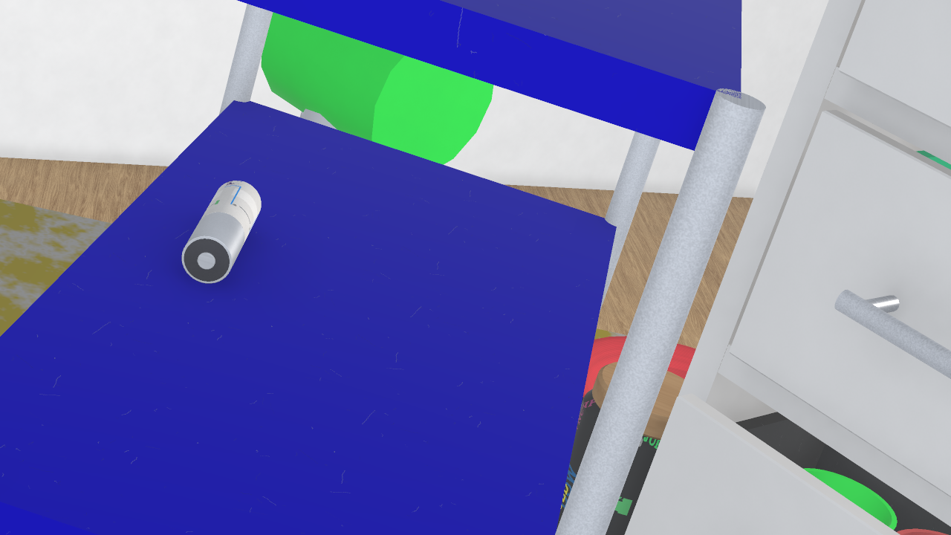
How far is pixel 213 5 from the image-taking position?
3.541 metres

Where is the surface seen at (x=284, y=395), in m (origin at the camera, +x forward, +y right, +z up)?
(0.681, -0.072, -0.048)

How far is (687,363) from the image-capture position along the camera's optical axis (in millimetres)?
1326

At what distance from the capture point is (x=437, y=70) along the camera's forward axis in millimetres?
1102

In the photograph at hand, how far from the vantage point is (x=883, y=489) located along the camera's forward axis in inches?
40.57

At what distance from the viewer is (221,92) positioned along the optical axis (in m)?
3.644

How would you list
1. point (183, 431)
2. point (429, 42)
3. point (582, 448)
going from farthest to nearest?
point (582, 448), point (183, 431), point (429, 42)

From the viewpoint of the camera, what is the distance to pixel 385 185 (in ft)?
2.992

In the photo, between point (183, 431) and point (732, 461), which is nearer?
point (183, 431)

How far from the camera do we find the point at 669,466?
0.934m

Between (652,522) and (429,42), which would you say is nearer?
(429,42)

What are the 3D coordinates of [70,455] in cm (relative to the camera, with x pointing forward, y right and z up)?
(60.1, -13.4, -6.2)

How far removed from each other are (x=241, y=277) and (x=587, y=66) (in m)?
0.308

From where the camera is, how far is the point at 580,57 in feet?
1.608

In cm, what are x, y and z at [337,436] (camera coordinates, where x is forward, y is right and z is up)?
(66.5, -5.1, -6.2)

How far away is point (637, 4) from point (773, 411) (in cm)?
51.8

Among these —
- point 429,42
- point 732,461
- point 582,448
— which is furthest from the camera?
point 582,448

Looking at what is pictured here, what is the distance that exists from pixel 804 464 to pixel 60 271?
1.655ft

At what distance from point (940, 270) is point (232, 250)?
1.103 ft

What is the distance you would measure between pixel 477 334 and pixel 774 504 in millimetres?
202

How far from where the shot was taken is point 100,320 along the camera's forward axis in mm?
693

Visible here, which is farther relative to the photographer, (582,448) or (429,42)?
(582,448)

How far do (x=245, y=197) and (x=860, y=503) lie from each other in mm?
430
